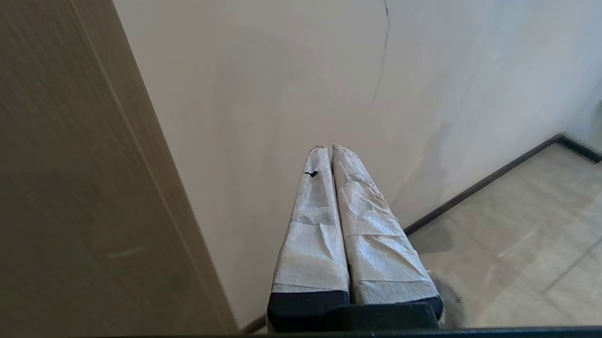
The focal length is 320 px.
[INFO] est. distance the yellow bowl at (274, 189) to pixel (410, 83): no yellow bowl in this image
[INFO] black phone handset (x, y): not in the image
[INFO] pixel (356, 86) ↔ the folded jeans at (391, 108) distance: folded jeans not visible
